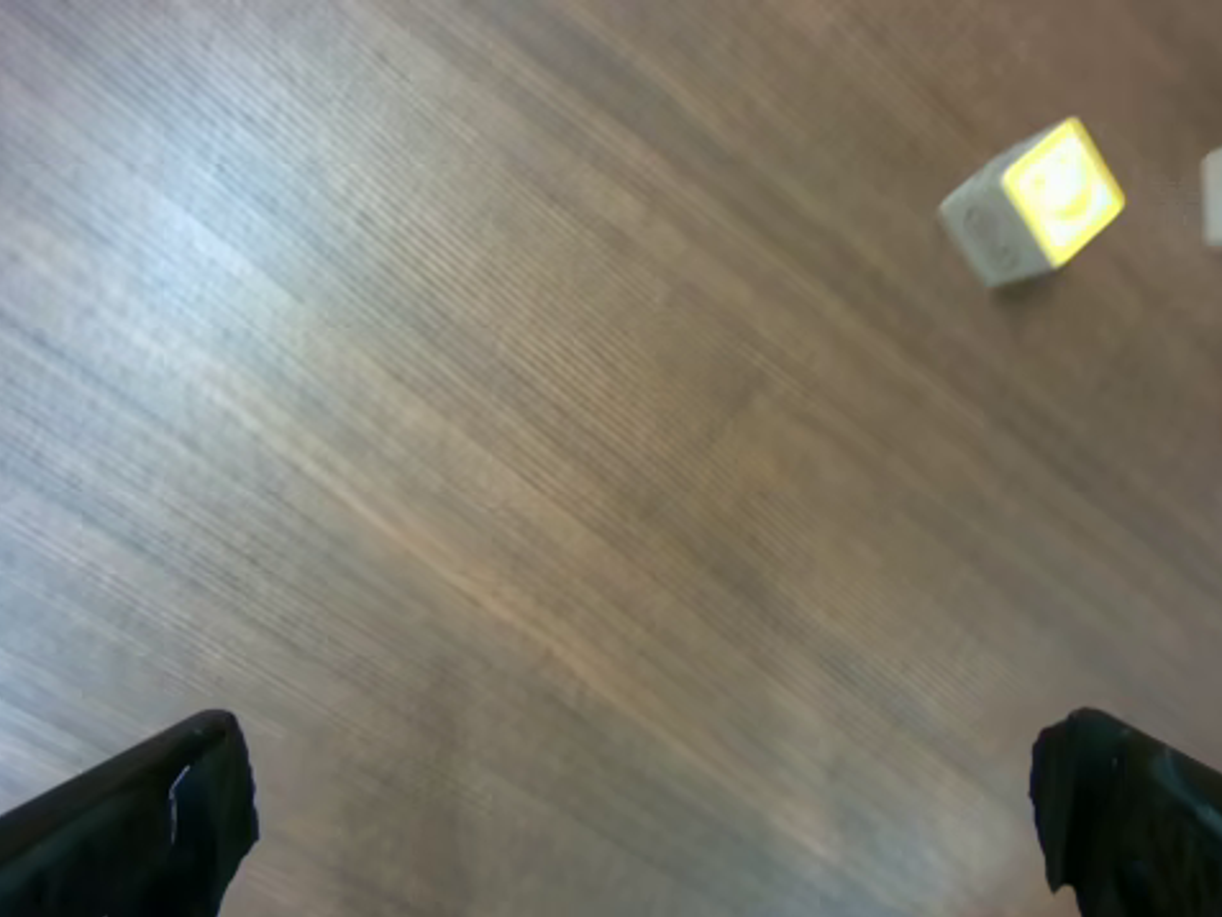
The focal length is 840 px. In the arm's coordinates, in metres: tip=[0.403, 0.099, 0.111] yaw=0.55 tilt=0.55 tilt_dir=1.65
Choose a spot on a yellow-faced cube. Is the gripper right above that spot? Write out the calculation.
Yellow-faced cube: pixel (1061, 190)
Spot straight below the gripper: (528, 605)
Offset right in the picture ~ 0.137 m
Offset up in the picture ~ 0.112 m
Picture right, in the arm's axes = (cos(yaw), sin(yaw)) = (cos(0.55), sin(0.55)) = (0.853, 0.523)
Picture up, in the arm's axes = (-sin(yaw), cos(yaw)) = (-0.523, 0.853)
Move = offset right * picture right + offset up * picture up = 0.137 * (0.853, 0.523) + 0.112 * (-0.523, 0.853) = (0.058, 0.167) m
New position = tip + move = (0.403, 0.099) + (0.058, 0.167) = (0.461, 0.266) m
Distance to move = sqrt(0.058**2 + 0.167**2) = 0.177 m
Lined up (within 0.02 m)? 0.177 >= 0.02, so no
